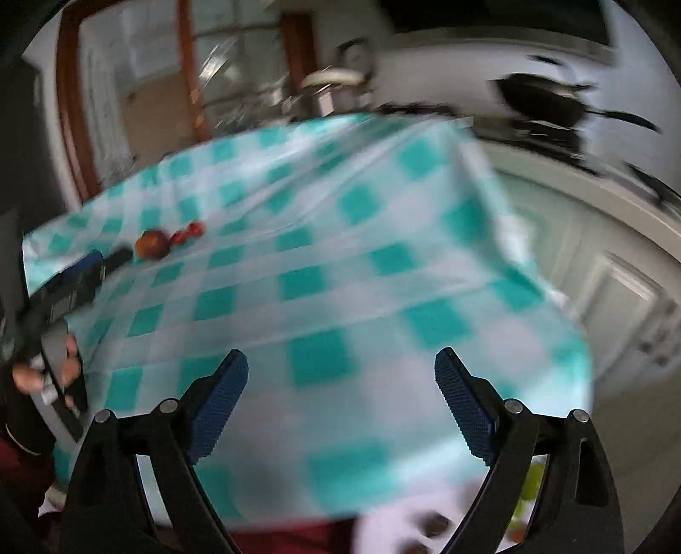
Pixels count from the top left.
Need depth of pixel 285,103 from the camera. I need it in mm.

1249 millimeters

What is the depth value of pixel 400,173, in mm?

339 millimeters

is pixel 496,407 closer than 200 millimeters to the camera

yes

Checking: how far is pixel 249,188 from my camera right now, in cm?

52.4 centimeters

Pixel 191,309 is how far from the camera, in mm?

301 millimeters

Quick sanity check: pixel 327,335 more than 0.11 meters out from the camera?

yes

